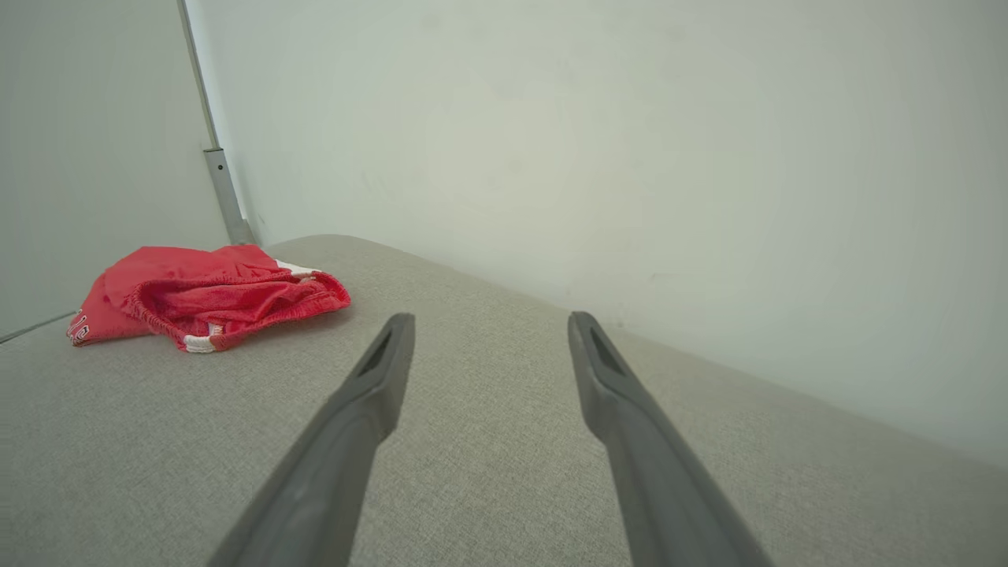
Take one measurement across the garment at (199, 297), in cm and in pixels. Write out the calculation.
True size ≈ 22.5 cm
Edge pixels: (81, 306), (343, 287)
Apparent size = sqrt((343 - 81)^2 + (306 - 287)^2) = 263 px
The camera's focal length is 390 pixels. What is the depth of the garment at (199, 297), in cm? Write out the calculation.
Distance = focal length * true size / apparent size = 390 * 22.5 / 263 = 33.4 cm
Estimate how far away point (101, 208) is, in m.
0.763
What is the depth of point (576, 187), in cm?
51.9
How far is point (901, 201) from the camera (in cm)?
34.9
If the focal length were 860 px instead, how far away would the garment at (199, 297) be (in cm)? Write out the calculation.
Distance = focal length * true size / apparent size = 860 * 22.5 / 263 = 73.6 cm
